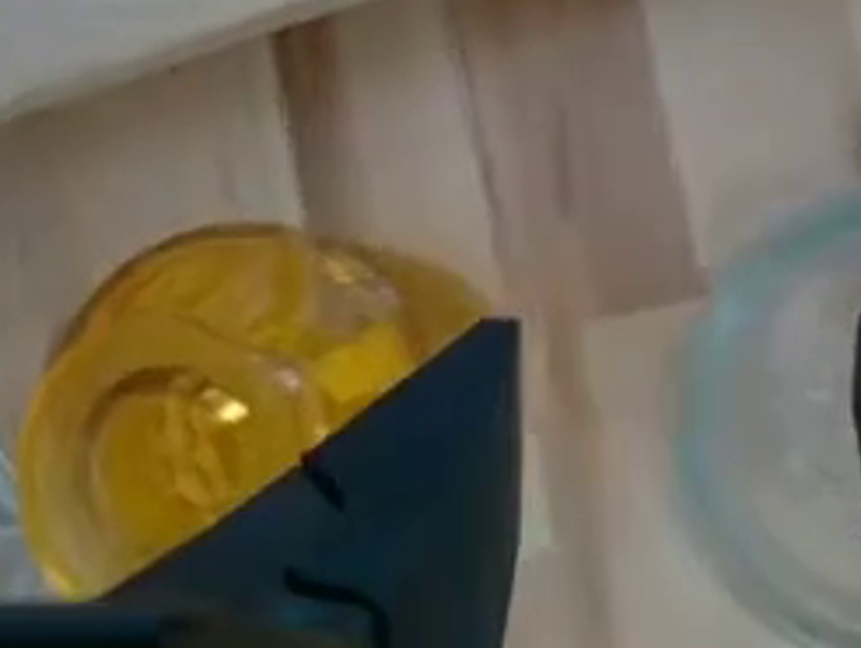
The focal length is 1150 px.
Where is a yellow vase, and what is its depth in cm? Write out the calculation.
Position in the image: (257, 327)
Edge pixels: (21, 512), (360, 246)
Apparent size = √((360 − 21)² + (512 − 246)²) = 431 px
Physical size ≈ 6.7 cm
Depth = focal length × physical size / apparent size = 1150 × 6.7 / 431 = 17.9 cm
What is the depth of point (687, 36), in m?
0.26
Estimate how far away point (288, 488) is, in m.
0.07
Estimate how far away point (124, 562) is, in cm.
17.0
